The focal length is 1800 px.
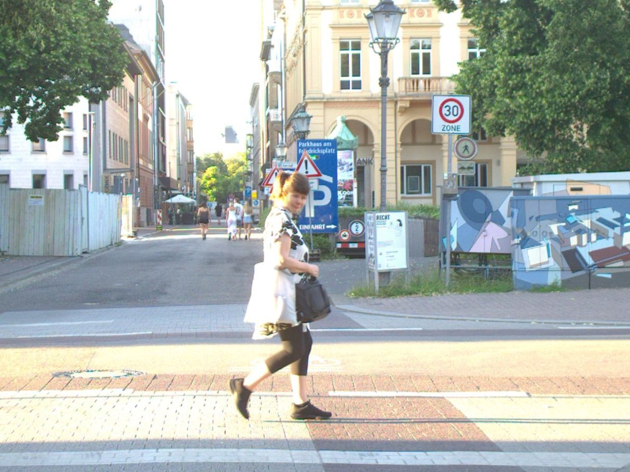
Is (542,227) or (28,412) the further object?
(542,227)

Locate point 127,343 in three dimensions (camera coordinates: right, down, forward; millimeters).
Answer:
(-1916, 1091, 18349)

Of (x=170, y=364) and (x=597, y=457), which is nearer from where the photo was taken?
(x=597, y=457)

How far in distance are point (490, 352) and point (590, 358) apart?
3.31 feet

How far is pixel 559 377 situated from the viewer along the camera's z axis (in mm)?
15031

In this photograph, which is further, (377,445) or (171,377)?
(171,377)

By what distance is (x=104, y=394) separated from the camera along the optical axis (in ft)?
44.8

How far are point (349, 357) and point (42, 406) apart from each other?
3983mm

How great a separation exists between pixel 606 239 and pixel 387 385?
13204 millimetres

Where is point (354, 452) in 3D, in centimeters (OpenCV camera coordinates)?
(24, 129, 1085)

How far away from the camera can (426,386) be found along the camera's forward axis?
14334mm

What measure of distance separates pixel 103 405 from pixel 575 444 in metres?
3.61

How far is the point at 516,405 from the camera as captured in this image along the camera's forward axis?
522 inches

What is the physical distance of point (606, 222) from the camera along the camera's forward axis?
26.9 meters

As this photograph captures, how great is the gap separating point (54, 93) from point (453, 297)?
3189 cm

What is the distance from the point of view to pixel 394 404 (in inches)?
519

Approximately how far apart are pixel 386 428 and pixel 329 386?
7.79 ft

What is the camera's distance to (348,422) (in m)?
12.2

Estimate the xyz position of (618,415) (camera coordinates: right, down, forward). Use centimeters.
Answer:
(215, 126, 1285)

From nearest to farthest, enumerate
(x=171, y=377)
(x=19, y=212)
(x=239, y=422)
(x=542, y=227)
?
(x=239, y=422)
(x=171, y=377)
(x=542, y=227)
(x=19, y=212)

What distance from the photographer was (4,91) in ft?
154

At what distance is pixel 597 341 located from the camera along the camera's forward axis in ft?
59.2

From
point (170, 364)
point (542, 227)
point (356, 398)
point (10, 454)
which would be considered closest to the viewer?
point (10, 454)
